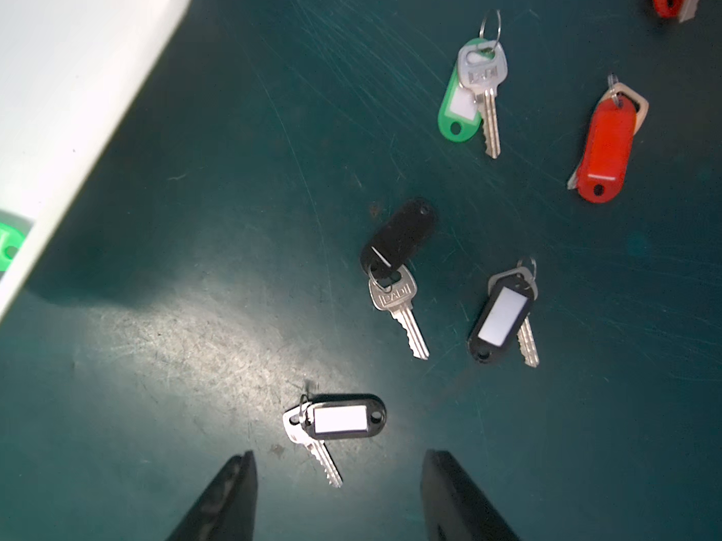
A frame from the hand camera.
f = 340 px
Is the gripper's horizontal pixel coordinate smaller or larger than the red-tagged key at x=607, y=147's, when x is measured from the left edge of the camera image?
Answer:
smaller
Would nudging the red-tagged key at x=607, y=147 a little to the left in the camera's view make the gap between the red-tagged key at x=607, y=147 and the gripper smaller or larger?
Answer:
smaller
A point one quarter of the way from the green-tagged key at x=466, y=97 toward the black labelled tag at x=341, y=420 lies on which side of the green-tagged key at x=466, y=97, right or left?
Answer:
left
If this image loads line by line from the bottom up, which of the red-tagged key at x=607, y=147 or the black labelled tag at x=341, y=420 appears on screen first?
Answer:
the black labelled tag
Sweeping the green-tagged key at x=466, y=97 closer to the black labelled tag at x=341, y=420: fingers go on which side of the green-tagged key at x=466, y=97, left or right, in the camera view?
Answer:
right
